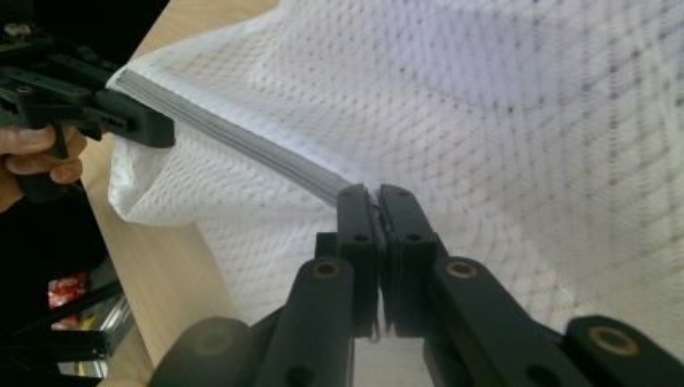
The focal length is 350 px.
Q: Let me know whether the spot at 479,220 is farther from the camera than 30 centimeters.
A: no
